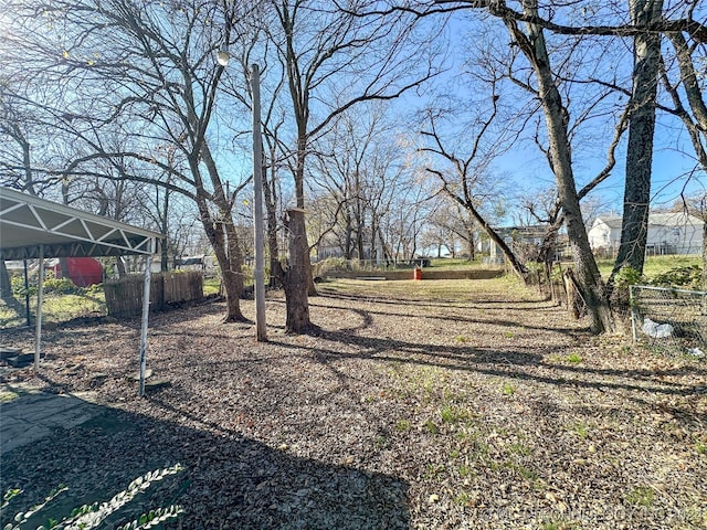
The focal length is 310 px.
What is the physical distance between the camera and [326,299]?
12008mm

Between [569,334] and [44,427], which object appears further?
[569,334]

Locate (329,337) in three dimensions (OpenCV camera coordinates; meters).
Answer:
(-0.49, 1.51, 6.49)

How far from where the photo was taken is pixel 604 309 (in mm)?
5672

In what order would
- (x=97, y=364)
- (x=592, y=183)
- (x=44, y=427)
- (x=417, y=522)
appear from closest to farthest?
(x=417, y=522)
(x=44, y=427)
(x=97, y=364)
(x=592, y=183)

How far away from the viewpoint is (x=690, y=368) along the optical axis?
397 centimetres

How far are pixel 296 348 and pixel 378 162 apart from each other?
2021cm

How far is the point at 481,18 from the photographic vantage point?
183 inches

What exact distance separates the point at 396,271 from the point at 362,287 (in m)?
6.01

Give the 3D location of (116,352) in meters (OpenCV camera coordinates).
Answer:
(-4.54, 1.68, 5.97)

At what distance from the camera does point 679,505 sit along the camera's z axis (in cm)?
206

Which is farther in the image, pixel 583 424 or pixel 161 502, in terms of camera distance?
pixel 583 424

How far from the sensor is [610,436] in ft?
9.29

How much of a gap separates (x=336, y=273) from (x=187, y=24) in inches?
627

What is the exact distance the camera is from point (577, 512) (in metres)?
2.04

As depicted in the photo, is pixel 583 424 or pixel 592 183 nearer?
pixel 583 424

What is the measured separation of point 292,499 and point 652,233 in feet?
124

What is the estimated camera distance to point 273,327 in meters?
7.35

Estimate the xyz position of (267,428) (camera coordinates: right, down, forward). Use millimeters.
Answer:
(-874, 1674, 3182)

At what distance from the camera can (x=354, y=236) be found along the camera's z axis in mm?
31188

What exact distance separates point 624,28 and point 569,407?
4017mm

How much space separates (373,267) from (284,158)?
16178 millimetres

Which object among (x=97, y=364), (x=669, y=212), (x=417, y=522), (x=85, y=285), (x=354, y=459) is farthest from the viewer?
(x=85, y=285)
